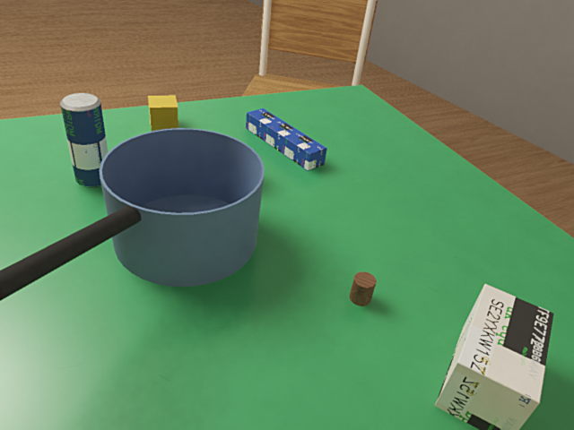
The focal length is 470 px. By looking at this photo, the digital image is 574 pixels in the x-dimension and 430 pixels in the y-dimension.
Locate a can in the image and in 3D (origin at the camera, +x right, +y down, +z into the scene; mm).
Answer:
(85, 136), at (-285, -111, 671)

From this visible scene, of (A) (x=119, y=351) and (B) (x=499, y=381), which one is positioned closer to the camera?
(B) (x=499, y=381)

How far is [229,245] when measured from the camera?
57.3 cm

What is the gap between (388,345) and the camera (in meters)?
0.55

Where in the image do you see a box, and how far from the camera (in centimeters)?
(286, 139), 84.4 centimeters

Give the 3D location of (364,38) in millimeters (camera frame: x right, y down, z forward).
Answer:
(291, -665, 1780)

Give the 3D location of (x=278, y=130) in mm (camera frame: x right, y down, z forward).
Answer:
(-16, -155, 864)

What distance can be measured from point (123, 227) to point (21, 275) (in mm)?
121

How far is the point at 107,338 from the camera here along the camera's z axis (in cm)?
51.5

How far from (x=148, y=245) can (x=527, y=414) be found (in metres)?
0.42

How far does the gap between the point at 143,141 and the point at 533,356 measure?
0.53m

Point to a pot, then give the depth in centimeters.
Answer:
[167,185], 71.1 centimeters

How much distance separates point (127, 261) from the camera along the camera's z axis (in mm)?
585

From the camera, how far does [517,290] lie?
0.64 m

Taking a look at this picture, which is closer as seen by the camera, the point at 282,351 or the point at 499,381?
the point at 499,381

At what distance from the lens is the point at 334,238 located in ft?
2.26

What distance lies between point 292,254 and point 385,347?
17.9cm

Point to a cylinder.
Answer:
(362, 288)

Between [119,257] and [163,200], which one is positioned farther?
[163,200]

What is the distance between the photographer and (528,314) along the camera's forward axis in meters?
0.50

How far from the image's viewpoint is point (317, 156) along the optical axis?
825 mm
